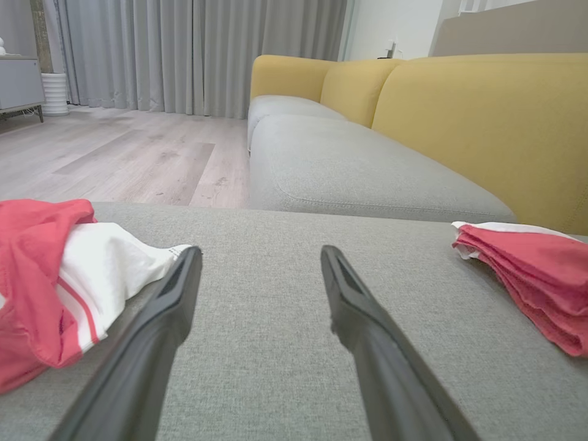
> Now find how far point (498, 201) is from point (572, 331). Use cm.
57.1
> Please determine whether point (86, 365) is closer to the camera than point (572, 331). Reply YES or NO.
YES.
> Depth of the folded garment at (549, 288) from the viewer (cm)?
26.0
